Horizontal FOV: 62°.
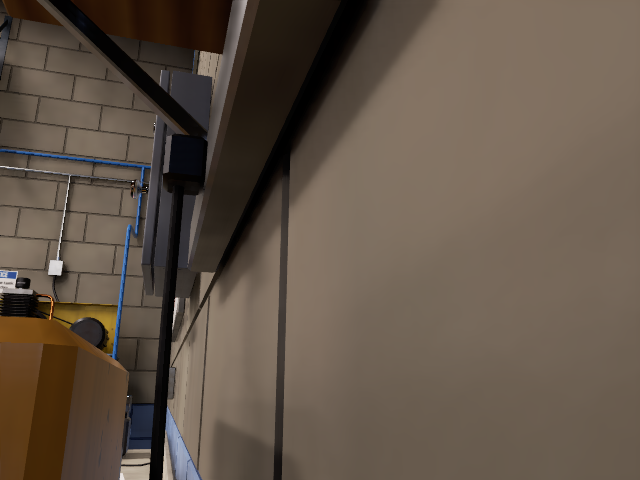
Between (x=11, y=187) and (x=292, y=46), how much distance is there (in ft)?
12.656

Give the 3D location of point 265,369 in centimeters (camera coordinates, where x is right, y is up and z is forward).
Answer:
(-2.5, -6.0, 24.5)

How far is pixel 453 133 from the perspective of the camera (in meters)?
0.094

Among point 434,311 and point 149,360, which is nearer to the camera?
point 434,311

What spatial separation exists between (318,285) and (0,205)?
3.852 meters

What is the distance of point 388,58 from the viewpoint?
127mm

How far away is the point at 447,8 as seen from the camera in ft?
0.328

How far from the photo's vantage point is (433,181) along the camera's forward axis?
9.9cm

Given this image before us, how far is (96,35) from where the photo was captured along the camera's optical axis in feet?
1.596

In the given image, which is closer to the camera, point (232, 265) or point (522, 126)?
point (522, 126)

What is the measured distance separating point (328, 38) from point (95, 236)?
366.9cm

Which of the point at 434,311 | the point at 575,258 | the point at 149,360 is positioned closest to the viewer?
the point at 575,258

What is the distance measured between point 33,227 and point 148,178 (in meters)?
0.798

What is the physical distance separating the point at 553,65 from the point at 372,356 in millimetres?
74

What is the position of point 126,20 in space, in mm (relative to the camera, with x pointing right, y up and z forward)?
(-213, 242, 581)

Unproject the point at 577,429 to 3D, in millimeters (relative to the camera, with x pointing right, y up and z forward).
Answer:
(29, -22, 60)

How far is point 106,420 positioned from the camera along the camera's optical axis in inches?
10.48

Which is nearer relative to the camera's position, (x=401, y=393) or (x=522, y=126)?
(x=522, y=126)

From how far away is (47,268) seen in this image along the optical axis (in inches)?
133.40

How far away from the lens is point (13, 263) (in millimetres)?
3340

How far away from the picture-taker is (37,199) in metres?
3.481

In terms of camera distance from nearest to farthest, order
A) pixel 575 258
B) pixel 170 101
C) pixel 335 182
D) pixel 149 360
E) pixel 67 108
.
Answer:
pixel 575 258 < pixel 335 182 < pixel 170 101 < pixel 149 360 < pixel 67 108

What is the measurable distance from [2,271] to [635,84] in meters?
3.837
